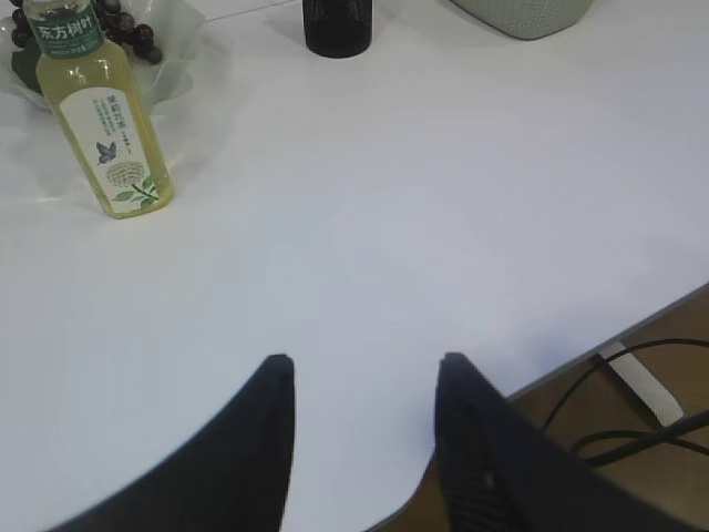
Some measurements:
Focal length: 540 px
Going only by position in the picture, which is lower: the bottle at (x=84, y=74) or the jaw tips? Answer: In the picture, the jaw tips appear lower than the bottle at (x=84, y=74).
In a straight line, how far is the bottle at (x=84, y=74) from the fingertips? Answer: 0.346 metres away.
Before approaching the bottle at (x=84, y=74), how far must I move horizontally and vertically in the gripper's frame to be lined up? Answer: It's 0.187 metres left and 0.048 metres up.
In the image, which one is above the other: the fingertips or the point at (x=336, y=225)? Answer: The point at (x=336, y=225) appears above the fingertips in the image.
